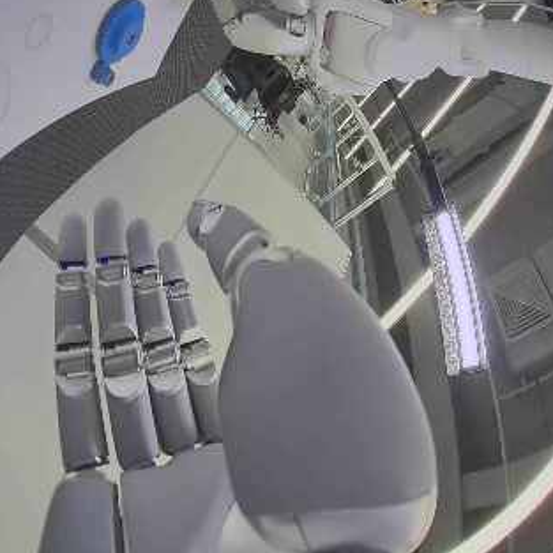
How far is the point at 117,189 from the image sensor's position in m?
0.831

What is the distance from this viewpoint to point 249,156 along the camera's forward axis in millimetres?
1116

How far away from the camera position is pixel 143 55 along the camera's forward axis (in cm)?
23.9

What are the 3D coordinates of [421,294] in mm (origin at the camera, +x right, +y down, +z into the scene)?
(1233, 101, 1839)

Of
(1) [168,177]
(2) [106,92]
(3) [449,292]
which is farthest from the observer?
(1) [168,177]

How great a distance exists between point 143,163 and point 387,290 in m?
2.118

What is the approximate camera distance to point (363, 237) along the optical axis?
2506 millimetres

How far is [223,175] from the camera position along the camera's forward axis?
1057 millimetres

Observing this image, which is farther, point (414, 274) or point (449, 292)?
point (414, 274)

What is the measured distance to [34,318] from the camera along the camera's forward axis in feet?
2.146

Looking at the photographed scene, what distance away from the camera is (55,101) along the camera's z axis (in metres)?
0.140

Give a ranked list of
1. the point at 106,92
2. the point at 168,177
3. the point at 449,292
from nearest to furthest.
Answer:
the point at 106,92, the point at 449,292, the point at 168,177

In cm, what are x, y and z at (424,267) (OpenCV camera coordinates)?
(138.8, -8.4, 201.8)

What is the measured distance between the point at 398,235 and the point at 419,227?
0.235 meters

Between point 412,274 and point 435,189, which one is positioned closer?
point 435,189

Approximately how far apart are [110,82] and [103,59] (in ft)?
0.088

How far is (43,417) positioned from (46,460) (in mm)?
154

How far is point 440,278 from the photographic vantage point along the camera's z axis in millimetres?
578

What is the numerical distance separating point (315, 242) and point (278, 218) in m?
0.243

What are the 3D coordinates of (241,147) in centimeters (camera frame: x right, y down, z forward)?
(-16.1, -50.6, 109.6)

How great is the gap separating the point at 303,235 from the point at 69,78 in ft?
3.798

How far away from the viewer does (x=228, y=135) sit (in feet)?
3.532

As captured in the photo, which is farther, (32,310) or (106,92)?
(32,310)
